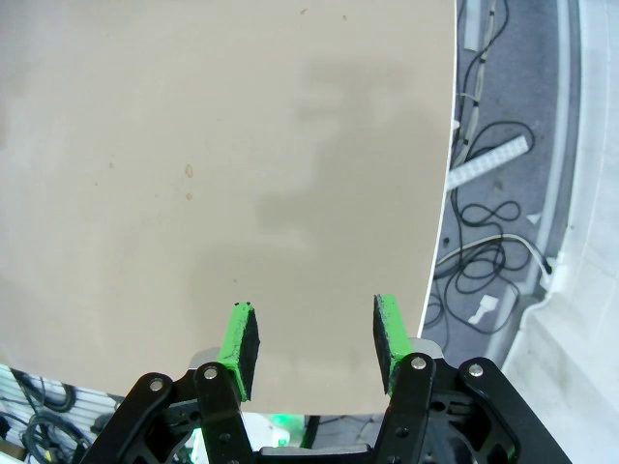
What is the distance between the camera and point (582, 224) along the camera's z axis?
108.1 cm

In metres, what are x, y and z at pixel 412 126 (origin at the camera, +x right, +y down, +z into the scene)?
(0.085, -0.094, 0.273)

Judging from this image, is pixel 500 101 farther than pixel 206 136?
Yes

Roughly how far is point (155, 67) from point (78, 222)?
0.17m

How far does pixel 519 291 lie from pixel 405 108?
1412 millimetres

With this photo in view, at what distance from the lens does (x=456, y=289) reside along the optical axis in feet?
4.37

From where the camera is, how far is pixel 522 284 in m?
1.33

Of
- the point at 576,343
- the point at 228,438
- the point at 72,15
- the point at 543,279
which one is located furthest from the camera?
the point at 543,279

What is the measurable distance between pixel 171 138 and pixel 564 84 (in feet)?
4.79

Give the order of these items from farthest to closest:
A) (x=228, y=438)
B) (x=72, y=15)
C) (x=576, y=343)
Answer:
(x=576, y=343), (x=72, y=15), (x=228, y=438)

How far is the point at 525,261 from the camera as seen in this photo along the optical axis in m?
1.29

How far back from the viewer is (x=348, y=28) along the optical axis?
0.798ft

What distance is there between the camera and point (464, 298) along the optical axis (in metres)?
1.35

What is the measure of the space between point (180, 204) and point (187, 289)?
85 millimetres

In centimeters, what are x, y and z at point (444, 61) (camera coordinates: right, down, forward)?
(11.2, -14.8, 25.2)

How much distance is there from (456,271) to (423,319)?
3.501ft

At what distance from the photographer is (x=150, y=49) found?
24.3 centimetres

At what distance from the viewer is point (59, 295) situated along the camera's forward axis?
0.32 m

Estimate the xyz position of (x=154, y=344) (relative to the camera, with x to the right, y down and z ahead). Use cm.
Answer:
(-17.1, 11.6, 34.6)

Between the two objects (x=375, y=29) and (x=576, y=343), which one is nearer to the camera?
(x=375, y=29)

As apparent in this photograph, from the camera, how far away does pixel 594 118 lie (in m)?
0.98

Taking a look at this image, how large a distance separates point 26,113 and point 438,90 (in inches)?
15.42

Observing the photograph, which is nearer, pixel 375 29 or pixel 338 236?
pixel 375 29
